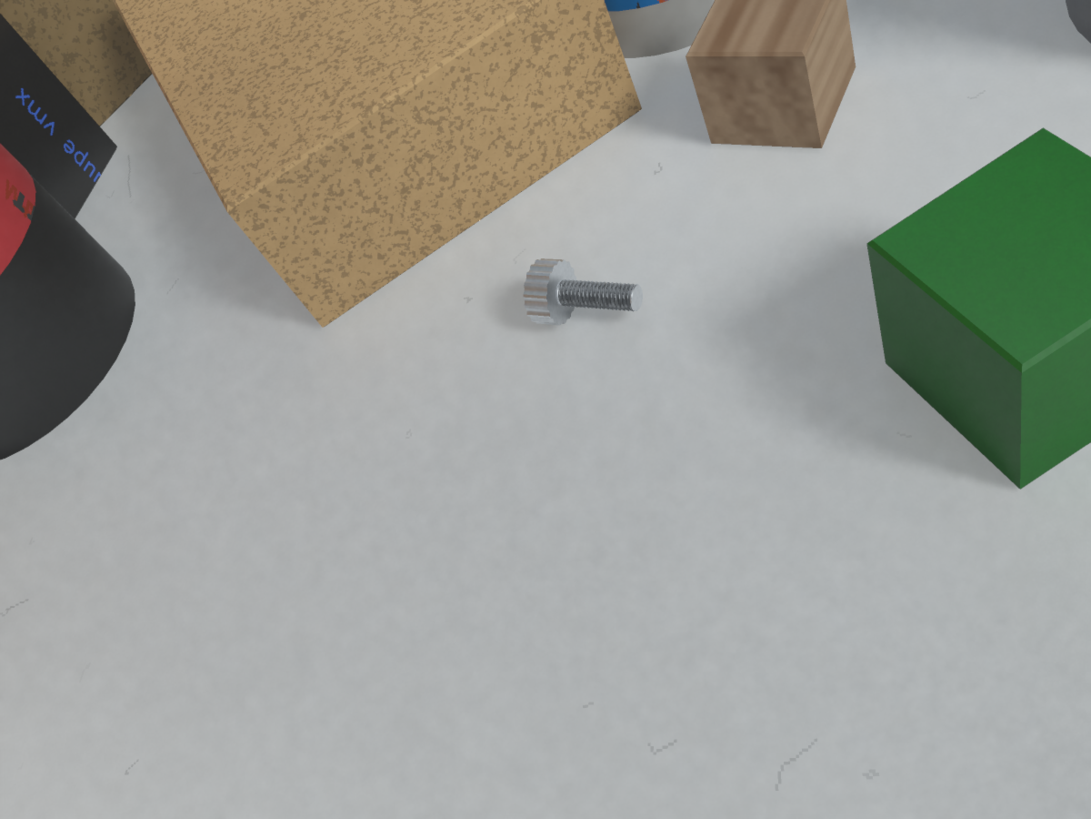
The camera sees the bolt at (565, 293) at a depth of 23 cm.
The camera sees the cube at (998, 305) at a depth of 16 cm.
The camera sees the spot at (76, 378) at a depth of 27 cm.
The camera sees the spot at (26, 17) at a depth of 33 cm.
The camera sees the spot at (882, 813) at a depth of 16 cm.
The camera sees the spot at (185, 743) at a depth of 21 cm.
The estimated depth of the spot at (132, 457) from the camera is 26 cm.
